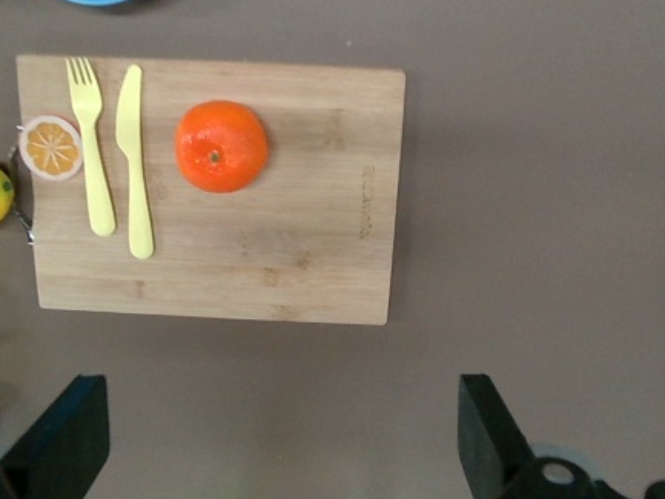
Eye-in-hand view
Coming at the orange at pixel (220,137) from the side opposite the gripper: is that from the right or left in the image? Answer: Left.
If the gripper needs to reach the orange at pixel (220,137), does it go right or left from the camera's viewpoint? Answer: Left.
